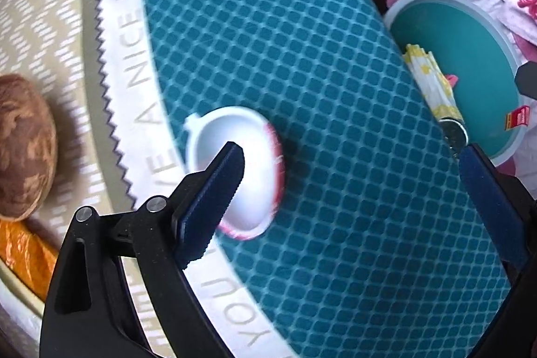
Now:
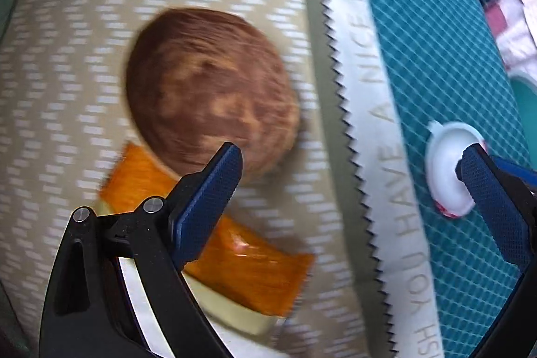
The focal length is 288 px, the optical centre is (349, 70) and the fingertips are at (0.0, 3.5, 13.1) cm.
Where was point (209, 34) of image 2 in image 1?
[9, 94]
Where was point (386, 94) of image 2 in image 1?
[152, 93]
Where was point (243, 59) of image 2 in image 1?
[33, 104]
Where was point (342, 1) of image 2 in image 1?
[115, 5]
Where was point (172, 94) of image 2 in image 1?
[4, 151]
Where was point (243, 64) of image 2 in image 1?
[35, 108]
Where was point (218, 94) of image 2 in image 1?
[29, 140]
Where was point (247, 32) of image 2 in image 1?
[24, 82]
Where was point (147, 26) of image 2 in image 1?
out of view
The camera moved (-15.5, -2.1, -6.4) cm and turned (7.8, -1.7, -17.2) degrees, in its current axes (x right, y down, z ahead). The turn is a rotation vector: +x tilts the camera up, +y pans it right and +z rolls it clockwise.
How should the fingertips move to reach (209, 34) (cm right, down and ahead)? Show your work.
In image 1: (9, 94)
Lens distortion: too large to triangulate
Depth by eye ≈ 16.3 cm
Right of the camera ≈ -8.7 cm
Down from the camera ≈ -2.2 cm
Offset = (right, down, depth) - fingertips = (-8.7, -2.2, 16.3) - (0.0, 3.5, 13.1) = (-8.7, -5.7, 3.2) cm
Between the fingers? no
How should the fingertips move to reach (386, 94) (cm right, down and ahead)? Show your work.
In image 1: (152, 93)
Lens distortion: too large to triangulate
Depth by eye ≈ 22.4 cm
Right of the camera = (x - centre x) · depth / focal length = (386 - 349) · 22.4 / 288 = 2.9 cm
Down from the camera = (y - centre y) · depth / focal length = (94 - 70) · 22.4 / 288 = 1.9 cm
Offset = (right, down, depth) - fingertips = (2.9, 1.9, 22.4) - (0.0, 3.5, 13.1) = (2.9, -1.6, 9.3) cm
Between the fingers? no
